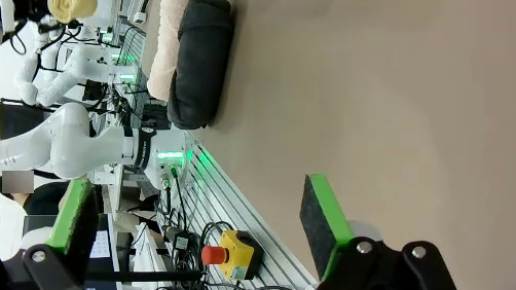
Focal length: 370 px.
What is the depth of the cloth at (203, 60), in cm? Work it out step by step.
True size ≈ 7.5 cm
Endpoints: (178, 56), (226, 65)
Size in the image = √((226 - 178)² + (65 - 56)²) = 49 px
Distance from the camera = focal length · true size / size in the image = 370 · 7.5 / 49 = 56.6 cm
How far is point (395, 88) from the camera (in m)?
0.26
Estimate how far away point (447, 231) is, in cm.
19.7
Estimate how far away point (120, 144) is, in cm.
109.0
